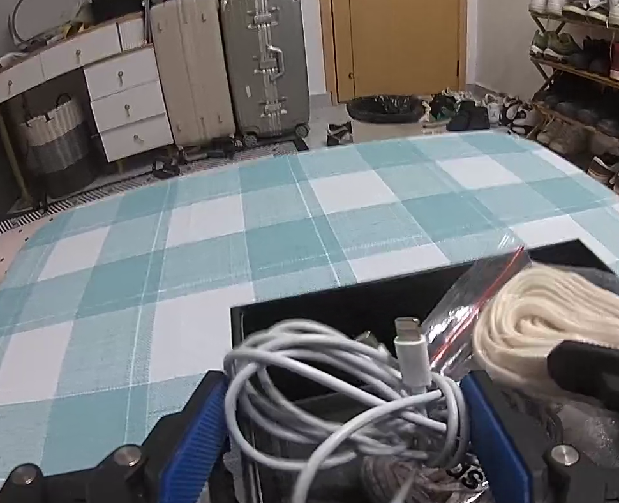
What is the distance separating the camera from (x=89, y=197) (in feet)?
5.250

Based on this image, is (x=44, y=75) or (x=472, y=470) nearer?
(x=472, y=470)

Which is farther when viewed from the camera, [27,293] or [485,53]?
[485,53]

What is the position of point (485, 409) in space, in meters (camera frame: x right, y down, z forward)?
(0.045, 0.041, 0.089)

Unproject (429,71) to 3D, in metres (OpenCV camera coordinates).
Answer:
(0.742, -1.168, 2.242)

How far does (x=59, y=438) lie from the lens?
18.5 centimetres

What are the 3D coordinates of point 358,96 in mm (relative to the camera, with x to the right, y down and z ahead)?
(282, -955, 2260)

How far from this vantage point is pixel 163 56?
1476 millimetres

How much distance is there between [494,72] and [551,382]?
2.480 m

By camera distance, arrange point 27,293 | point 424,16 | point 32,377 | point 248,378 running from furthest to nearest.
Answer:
point 424,16
point 27,293
point 32,377
point 248,378

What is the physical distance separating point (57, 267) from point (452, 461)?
0.389 m

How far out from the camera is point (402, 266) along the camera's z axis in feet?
0.938

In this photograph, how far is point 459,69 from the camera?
2249 millimetres

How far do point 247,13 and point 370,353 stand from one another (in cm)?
171.1

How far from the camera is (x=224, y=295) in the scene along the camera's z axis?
0.279 metres

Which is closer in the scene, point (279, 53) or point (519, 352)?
point (519, 352)

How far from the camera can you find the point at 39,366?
234 millimetres

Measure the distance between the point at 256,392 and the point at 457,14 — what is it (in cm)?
263.7

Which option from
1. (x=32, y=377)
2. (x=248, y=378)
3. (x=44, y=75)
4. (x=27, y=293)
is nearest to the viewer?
(x=248, y=378)

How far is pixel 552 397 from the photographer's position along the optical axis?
110mm

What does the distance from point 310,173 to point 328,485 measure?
1.122ft

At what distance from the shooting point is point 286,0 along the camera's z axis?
142.9 cm

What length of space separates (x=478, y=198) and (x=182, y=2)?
158.2 cm
